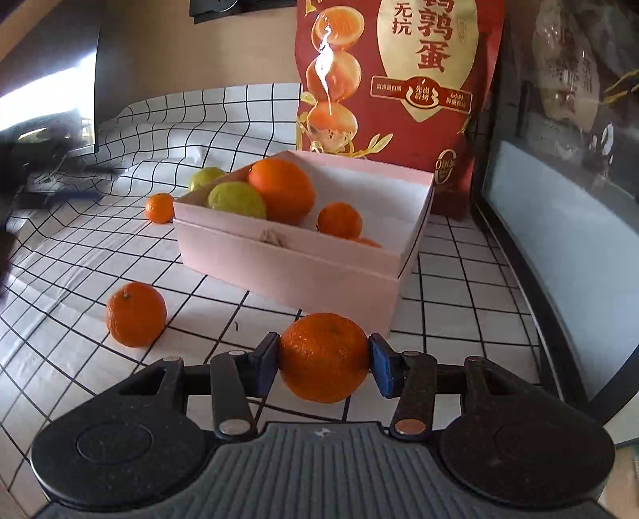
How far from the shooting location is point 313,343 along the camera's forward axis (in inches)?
4.57

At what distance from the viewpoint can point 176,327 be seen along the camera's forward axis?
0.662ft

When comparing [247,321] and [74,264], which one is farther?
[74,264]

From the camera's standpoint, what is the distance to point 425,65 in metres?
0.257

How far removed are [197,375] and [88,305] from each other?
0.723ft

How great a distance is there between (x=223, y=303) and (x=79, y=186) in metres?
0.441

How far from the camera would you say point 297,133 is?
39.7 cm

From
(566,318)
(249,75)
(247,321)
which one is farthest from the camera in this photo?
(249,75)

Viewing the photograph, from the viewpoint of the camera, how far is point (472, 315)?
0.725ft

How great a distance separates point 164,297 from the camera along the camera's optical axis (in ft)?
0.752

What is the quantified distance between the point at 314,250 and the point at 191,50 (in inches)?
19.51

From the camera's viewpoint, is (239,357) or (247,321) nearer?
(239,357)

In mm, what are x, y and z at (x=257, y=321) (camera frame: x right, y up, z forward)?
(-48, -36, 213)

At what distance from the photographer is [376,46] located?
266 mm

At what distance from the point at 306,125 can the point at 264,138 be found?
0.376ft

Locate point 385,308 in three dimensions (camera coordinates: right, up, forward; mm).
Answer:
(40, -23, 187)

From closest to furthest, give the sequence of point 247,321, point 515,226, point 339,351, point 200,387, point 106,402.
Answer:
1. point 106,402
2. point 200,387
3. point 339,351
4. point 247,321
5. point 515,226

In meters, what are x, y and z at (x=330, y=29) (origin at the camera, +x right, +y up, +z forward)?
(0.009, 0.299, 0.278)

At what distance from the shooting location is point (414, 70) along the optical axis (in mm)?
265

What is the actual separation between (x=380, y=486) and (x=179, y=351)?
0.594 feet

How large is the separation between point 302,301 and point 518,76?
0.380 m

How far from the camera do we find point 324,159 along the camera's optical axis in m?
0.351
